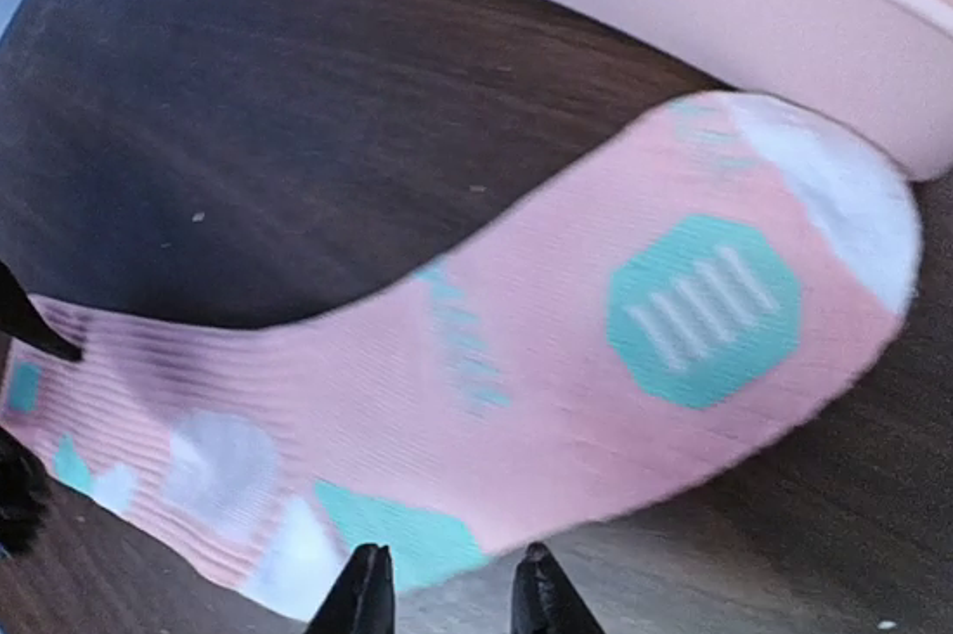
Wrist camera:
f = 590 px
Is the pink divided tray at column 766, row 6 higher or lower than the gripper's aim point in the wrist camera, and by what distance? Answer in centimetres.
9.4 cm up
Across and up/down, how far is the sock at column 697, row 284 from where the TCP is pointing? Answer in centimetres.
6.9 cm right, 1.8 cm up
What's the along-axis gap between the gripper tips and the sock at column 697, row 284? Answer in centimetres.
Approx. 7.4 cm
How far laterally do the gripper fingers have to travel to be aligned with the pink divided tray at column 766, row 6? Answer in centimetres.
7.4 cm right
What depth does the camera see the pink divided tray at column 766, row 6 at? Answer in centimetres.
Approx. 11.4 cm
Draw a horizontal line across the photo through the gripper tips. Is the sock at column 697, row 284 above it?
Yes
